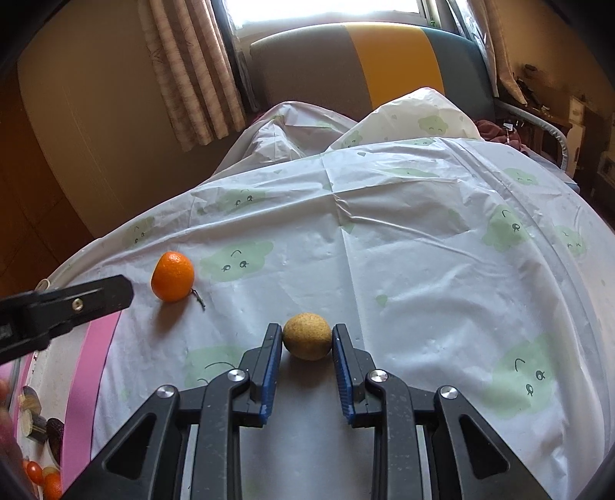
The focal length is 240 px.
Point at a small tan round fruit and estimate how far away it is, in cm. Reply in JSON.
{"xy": [308, 335], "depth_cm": 11.1}
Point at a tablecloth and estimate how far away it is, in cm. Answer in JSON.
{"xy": [423, 269], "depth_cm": 14.3}
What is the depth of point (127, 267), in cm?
23.2
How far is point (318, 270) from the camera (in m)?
0.17
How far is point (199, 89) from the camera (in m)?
0.63
